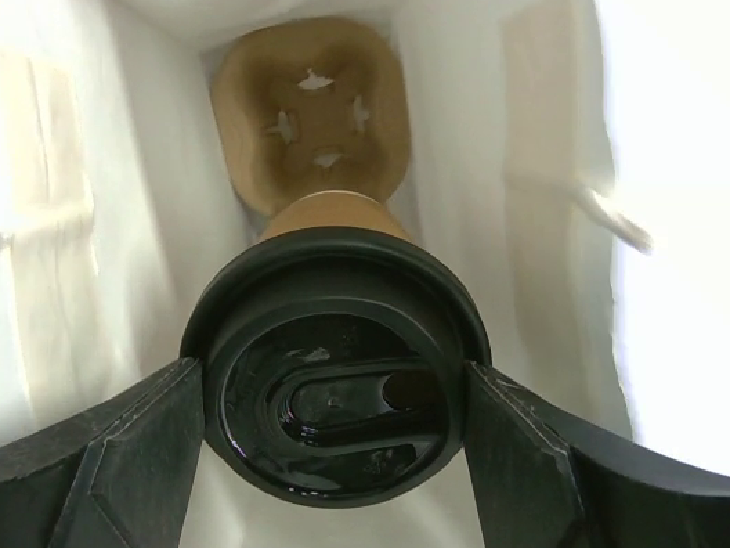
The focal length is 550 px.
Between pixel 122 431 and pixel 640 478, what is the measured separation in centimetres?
7.4

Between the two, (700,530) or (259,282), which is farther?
(259,282)

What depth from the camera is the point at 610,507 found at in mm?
64

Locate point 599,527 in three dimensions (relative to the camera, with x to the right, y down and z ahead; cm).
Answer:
(2.8, 3.0, 6.6)

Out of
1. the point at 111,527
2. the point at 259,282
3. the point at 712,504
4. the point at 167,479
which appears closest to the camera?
the point at 712,504

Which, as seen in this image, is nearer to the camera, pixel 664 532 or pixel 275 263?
pixel 664 532

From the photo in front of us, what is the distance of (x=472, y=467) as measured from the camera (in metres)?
0.13

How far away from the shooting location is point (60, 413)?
12.7 centimetres

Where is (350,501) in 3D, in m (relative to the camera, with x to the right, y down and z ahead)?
(-0.004, 0.065, 0.155)

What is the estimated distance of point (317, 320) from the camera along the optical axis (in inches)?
5.24

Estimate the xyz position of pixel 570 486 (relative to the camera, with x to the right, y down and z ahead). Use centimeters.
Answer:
(2.7, 2.8, 7.4)

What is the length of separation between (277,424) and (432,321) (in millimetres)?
49

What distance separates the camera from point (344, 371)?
138 mm

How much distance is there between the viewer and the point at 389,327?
0.431 ft

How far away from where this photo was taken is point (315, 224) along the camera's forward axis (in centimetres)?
15.3

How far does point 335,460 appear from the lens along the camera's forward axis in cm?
14.9

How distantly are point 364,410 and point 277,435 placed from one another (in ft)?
0.08

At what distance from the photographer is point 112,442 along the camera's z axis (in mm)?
80

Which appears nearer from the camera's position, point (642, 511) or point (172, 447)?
point (642, 511)

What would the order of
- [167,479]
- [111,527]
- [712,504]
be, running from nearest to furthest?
[712,504] < [111,527] < [167,479]

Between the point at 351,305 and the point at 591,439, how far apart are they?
6.0cm

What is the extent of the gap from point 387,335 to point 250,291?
36mm

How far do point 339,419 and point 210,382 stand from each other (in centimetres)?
3.5
